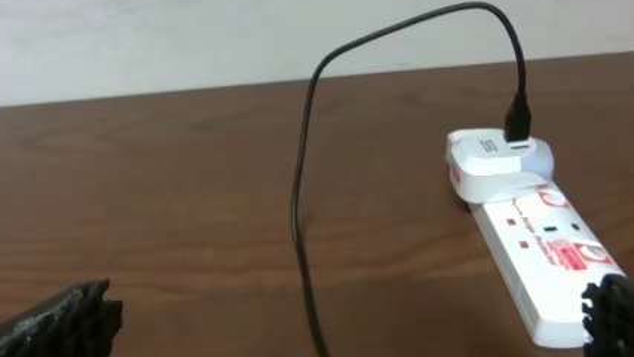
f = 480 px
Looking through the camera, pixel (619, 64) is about 552 mm away.
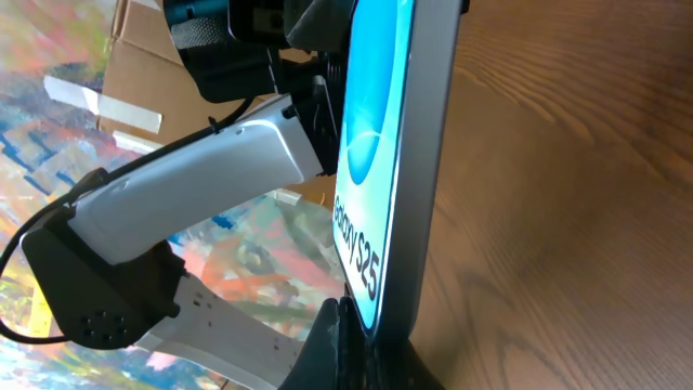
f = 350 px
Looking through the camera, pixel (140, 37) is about 718 mm away.
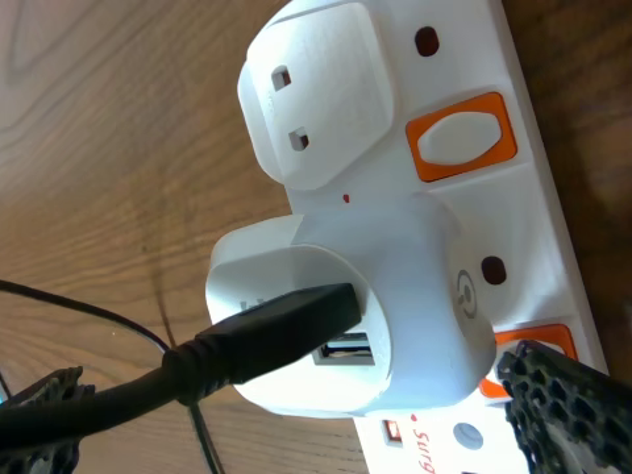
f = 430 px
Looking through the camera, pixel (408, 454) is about 124 mm away.
